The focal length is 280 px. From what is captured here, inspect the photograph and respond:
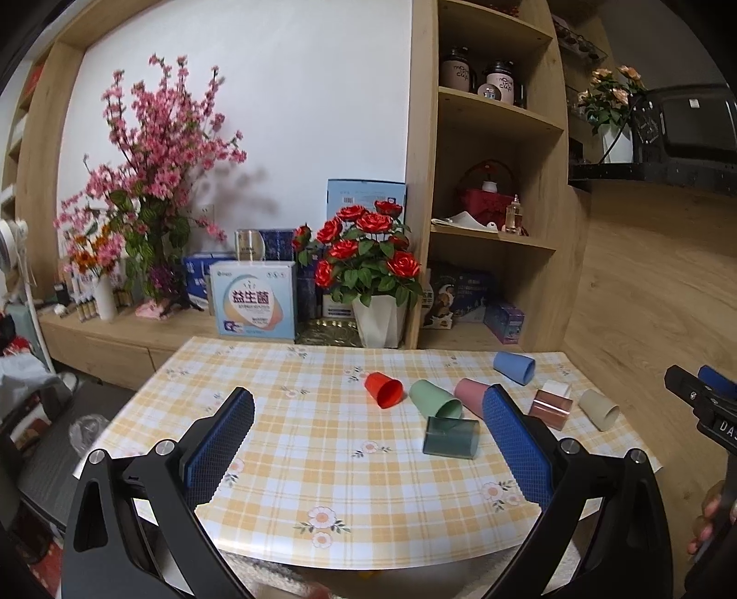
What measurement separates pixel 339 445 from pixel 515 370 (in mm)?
468

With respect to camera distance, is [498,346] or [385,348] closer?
[385,348]

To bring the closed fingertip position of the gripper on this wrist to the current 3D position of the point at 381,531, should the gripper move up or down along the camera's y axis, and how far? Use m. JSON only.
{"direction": "down", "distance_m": 0.274}

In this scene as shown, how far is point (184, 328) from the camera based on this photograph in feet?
2.91

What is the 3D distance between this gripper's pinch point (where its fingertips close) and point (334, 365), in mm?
597

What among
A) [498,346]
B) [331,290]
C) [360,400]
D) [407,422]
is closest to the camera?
[407,422]

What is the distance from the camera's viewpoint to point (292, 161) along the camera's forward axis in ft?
3.12

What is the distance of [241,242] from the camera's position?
34.59 inches

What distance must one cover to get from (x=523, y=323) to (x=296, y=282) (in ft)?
2.54

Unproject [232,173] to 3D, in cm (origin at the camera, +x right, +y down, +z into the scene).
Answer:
(-53.8, -53.1, 95.6)

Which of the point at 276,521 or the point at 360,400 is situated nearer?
the point at 276,521

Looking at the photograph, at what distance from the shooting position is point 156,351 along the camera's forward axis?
766 millimetres

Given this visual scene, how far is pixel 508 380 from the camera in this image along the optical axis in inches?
26.28

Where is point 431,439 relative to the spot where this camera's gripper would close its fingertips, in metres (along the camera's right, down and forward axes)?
(0.106, 0.183, 0.289)

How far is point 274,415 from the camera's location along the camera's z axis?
51.4 centimetres

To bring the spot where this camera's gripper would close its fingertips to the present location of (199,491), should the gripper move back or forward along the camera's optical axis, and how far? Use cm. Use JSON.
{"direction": "back", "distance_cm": 7.0}

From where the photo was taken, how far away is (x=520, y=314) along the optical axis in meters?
0.88

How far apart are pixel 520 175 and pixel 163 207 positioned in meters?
1.34

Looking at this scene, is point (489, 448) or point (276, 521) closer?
point (276, 521)

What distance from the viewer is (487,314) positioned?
1048mm

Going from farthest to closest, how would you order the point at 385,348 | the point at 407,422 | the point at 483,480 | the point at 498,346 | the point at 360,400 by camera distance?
1. the point at 498,346
2. the point at 385,348
3. the point at 360,400
4. the point at 407,422
5. the point at 483,480

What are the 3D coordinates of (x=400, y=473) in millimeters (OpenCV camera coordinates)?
(54, 272, 403)

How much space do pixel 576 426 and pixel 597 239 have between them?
1.802ft

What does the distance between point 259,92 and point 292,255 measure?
717 millimetres

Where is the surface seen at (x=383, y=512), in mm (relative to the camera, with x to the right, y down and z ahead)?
(24, 297, 331)

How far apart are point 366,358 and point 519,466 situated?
0.68 meters

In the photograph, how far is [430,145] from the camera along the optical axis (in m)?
0.60
